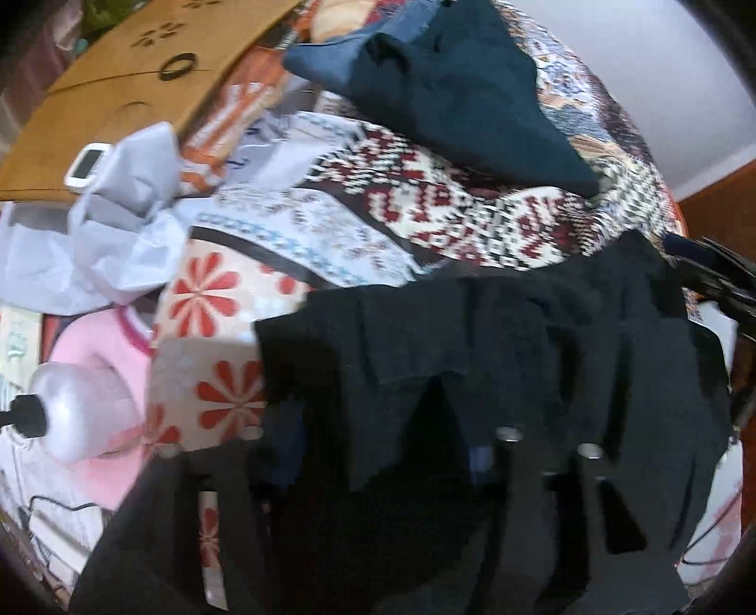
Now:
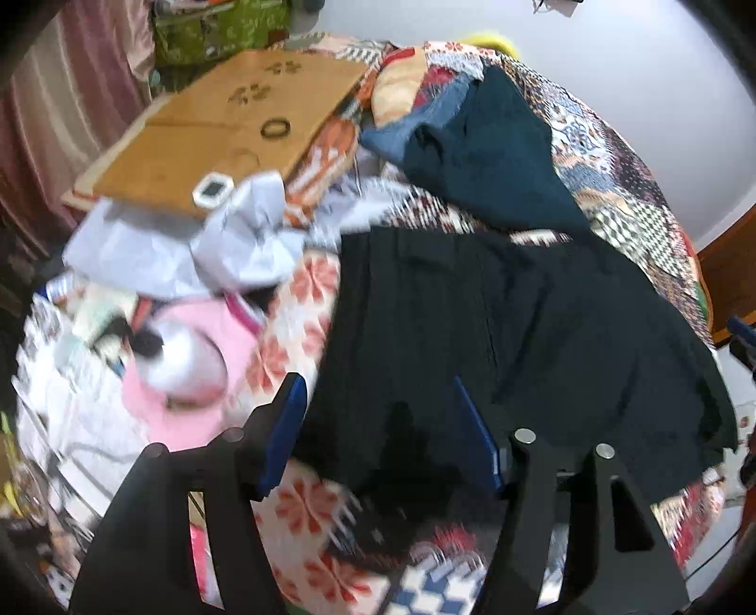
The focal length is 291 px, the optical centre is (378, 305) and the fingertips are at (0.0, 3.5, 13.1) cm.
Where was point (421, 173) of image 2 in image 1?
[376, 99]
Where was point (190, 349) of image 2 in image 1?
[75, 403]
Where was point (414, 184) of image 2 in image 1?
[364, 116]
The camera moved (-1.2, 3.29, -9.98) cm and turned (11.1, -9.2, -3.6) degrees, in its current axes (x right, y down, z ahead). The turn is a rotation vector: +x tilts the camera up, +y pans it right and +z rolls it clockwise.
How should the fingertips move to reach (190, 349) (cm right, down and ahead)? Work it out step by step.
In image 1: (75, 403)
Lens distortion: too large to triangulate
Depth by eye ≈ 21.3 cm
Right of the camera ≈ -16.4 cm
Down from the camera ≈ 3.9 cm
Offset = (right, down, depth) - fingertips = (-16.4, 3.9, 21.3) - (0.0, 3.5, 13.1) = (-16.4, 0.4, 8.2) cm
Between the fingers? no
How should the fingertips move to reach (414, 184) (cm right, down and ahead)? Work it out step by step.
In image 1: (364, 116)
Lens distortion: too large to triangulate
Depth by eye ≈ 30.3 cm
Right of the camera ≈ 4.0 cm
Down from the camera ≈ -13.4 cm
Offset = (right, down, depth) - fingertips = (4.0, -13.4, 30.3) - (0.0, 3.5, 13.1) = (4.0, -16.9, 17.2) cm
Between the fingers? no
